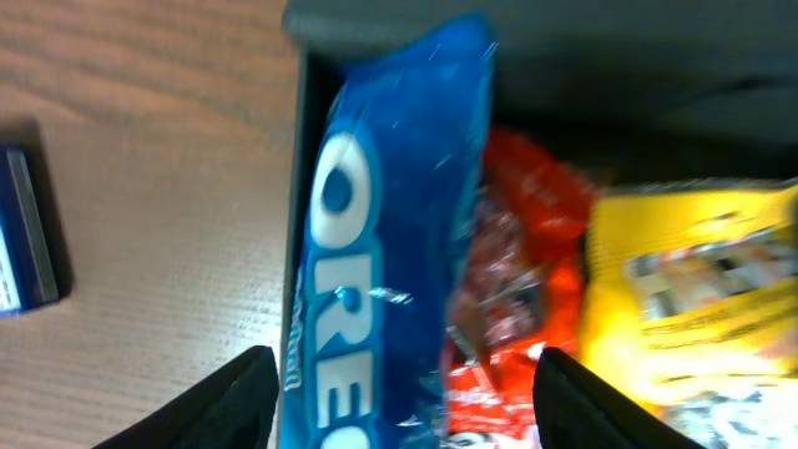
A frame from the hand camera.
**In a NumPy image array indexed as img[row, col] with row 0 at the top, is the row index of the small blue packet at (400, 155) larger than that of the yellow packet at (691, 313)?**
No.

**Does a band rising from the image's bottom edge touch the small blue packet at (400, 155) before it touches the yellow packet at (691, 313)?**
No.

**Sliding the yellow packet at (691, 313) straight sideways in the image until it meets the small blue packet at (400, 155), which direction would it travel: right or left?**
Left.

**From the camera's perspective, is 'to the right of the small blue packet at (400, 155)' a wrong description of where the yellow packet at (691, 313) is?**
No.

